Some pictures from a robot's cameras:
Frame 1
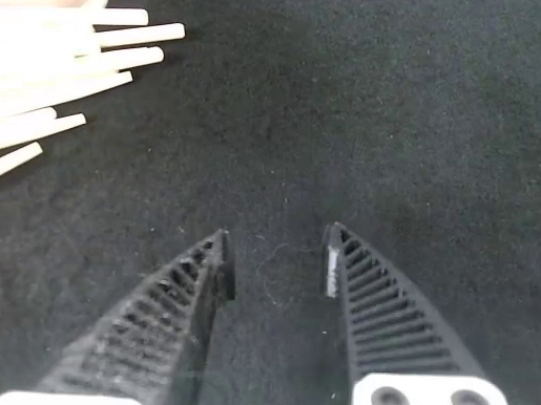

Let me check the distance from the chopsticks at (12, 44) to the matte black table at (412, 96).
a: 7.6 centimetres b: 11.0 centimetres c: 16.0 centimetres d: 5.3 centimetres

c

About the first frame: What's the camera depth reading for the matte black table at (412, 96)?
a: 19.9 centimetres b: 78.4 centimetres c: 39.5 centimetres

a

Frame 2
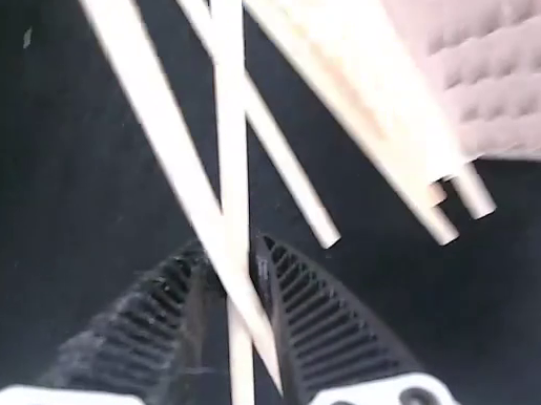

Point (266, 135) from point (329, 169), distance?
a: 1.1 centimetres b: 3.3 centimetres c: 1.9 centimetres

b

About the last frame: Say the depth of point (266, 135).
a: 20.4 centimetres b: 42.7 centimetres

a

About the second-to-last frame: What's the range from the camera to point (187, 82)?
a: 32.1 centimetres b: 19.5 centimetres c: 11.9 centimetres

b

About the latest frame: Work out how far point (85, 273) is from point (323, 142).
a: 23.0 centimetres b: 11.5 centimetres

b

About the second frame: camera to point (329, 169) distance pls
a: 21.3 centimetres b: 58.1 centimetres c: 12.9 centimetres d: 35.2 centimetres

a

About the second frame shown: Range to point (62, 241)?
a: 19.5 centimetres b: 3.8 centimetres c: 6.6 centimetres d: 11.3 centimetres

a

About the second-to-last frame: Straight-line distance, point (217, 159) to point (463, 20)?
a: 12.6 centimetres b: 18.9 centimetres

a

